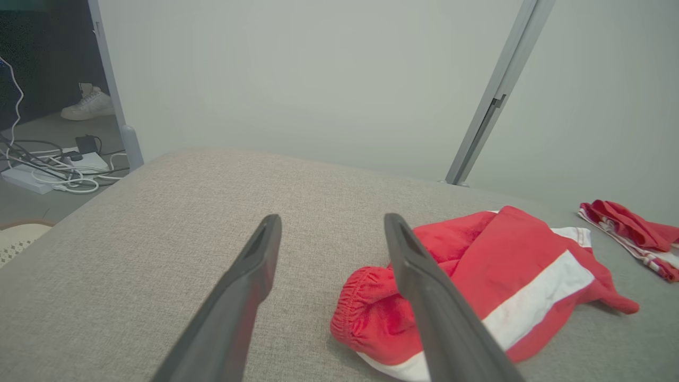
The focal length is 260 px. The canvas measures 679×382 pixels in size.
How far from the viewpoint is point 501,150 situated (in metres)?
0.735

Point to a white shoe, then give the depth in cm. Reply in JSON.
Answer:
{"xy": [87, 103], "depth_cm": 132.6}

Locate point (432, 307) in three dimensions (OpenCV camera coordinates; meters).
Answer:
(0.023, 0.027, 0.066)

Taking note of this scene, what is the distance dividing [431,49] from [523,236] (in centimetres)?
52.3

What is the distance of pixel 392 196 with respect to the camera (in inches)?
15.58

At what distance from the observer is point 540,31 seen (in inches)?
22.40

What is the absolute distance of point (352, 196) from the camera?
1.229 feet

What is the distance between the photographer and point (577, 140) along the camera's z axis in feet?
2.294

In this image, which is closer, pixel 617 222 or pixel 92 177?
pixel 617 222

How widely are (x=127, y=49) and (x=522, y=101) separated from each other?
1.017 metres

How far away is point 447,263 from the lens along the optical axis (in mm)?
209

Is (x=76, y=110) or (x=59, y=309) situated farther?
(x=76, y=110)

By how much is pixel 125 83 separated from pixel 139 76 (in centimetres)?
5.3

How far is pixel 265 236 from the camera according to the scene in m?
0.090

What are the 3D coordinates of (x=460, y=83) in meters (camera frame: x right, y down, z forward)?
(0.297, -0.297, 0.637)

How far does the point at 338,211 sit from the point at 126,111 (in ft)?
2.544

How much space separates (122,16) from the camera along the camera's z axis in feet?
1.933

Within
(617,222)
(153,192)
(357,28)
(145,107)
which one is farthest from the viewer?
(145,107)
